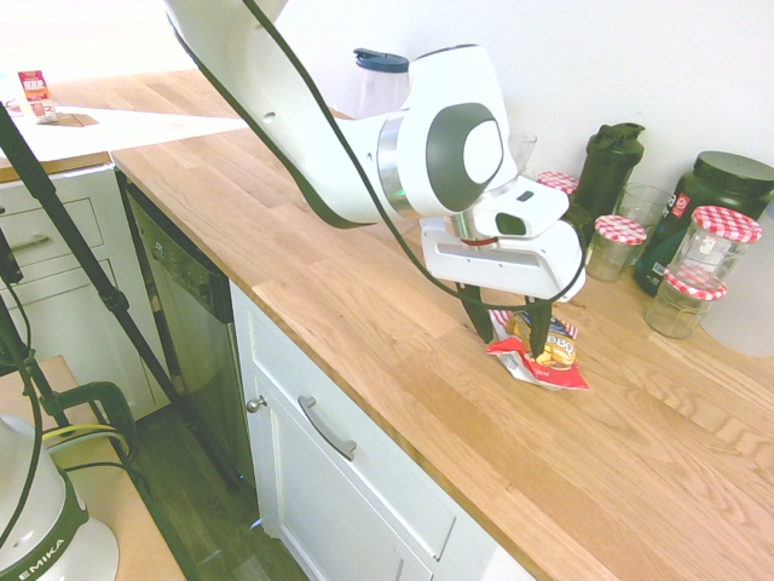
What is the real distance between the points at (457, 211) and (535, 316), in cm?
19.0
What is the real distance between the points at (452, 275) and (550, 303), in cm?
12.0
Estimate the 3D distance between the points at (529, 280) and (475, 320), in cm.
12.7
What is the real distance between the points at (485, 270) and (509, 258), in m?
0.039
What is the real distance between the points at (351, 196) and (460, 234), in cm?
13.3
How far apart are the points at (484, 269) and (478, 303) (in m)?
0.073
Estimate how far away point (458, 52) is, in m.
0.413
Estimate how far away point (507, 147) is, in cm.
46.6
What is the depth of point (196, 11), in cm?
27.2
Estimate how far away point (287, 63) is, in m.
0.377
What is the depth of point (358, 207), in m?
0.426
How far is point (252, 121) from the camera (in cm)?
38.1
